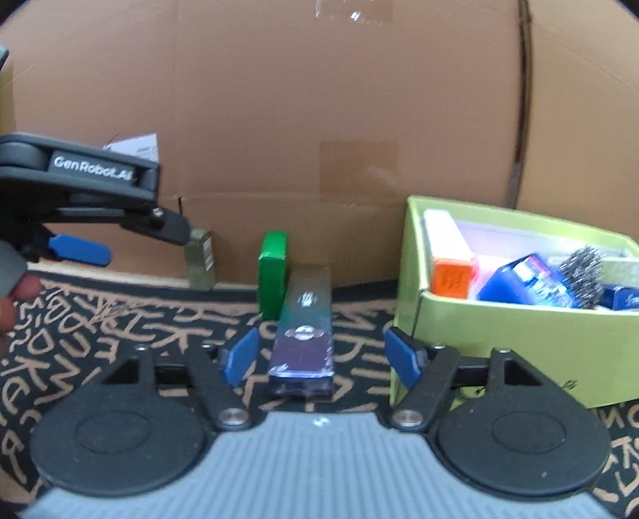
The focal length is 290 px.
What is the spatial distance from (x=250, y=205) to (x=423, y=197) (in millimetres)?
169

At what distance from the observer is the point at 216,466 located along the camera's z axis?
0.04 meters

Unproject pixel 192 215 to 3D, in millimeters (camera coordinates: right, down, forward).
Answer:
(-136, -51, 288)

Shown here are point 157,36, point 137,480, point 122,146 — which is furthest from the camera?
point 122,146

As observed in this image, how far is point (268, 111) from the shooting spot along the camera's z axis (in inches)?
9.42

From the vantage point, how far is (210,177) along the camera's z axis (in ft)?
0.88

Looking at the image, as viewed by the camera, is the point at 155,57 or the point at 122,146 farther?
the point at 122,146

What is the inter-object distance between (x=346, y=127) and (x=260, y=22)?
132mm

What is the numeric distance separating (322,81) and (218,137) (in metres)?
0.11

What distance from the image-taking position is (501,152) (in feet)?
0.81

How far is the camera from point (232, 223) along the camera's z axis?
0.29 m

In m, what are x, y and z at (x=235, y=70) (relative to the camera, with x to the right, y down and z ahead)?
(-0.079, -0.177, 0.220)

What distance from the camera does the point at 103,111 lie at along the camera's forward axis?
0.757 feet

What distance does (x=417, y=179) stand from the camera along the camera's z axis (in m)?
0.27

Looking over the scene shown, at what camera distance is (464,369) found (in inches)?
3.25

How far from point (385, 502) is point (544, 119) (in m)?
0.34

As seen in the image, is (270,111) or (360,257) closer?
(270,111)

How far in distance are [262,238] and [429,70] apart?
0.770 feet

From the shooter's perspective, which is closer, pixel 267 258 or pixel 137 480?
pixel 137 480

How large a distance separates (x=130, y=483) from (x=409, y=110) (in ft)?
0.96

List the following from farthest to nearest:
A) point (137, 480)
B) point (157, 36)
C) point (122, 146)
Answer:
point (122, 146), point (157, 36), point (137, 480)

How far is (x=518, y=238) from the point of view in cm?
27.3

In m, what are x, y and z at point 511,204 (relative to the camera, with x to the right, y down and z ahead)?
(0.206, -0.064, 0.268)
